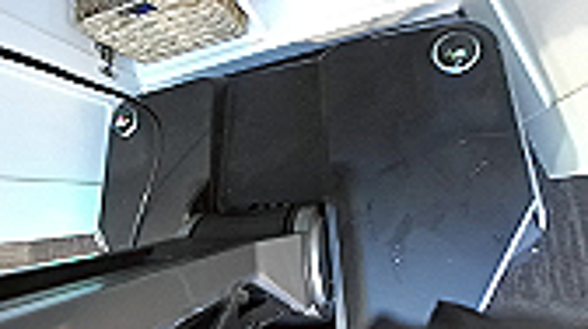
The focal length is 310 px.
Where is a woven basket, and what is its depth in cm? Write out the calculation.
Position in the image: (159, 29)
Opposite edges: (85, 31), (243, 31)
Apparent size = 243 - 85 = 158 px
Real size: about 32.2 cm
Depth = focal length * real size / apparent size = 310 * 32.2 / 158 = 63.2 cm
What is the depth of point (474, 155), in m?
0.36
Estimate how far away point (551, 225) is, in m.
0.56
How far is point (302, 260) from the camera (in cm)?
30.7
